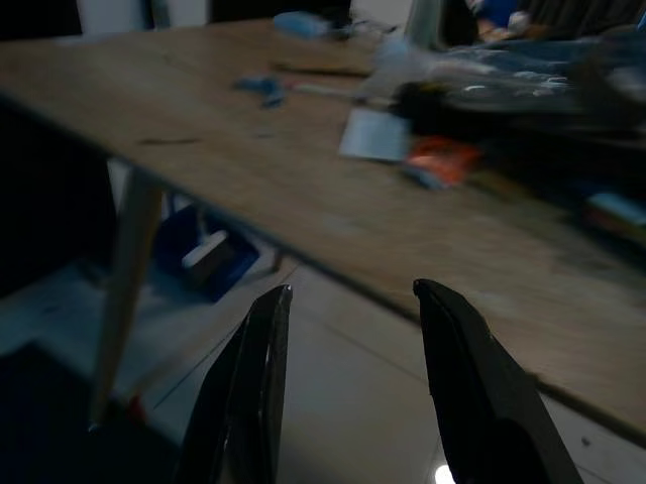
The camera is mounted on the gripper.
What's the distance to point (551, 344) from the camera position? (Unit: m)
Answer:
0.228 metres
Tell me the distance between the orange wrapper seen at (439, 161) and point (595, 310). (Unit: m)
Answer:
0.166 metres
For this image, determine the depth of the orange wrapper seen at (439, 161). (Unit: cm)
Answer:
36.0 centimetres
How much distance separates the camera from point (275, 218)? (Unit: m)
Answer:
0.275 metres
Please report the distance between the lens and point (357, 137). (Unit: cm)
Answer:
38.4 centimetres
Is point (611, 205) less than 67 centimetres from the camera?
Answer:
yes
